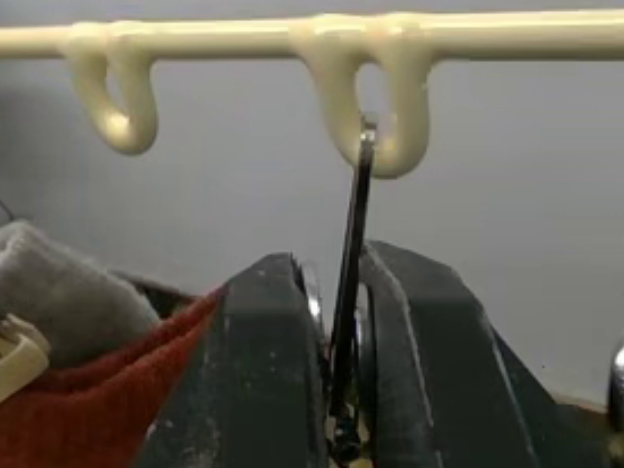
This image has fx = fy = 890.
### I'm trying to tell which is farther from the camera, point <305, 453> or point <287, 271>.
point <287, 271>

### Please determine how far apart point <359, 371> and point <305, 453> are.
28 mm

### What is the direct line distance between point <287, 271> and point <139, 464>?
26 mm

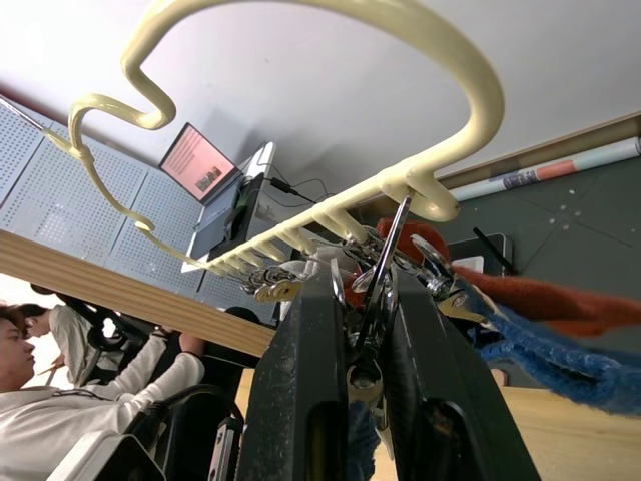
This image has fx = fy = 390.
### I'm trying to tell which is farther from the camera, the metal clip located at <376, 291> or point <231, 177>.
point <231, 177>

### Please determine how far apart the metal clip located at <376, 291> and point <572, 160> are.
1166 mm

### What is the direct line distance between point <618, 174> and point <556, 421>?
911 mm

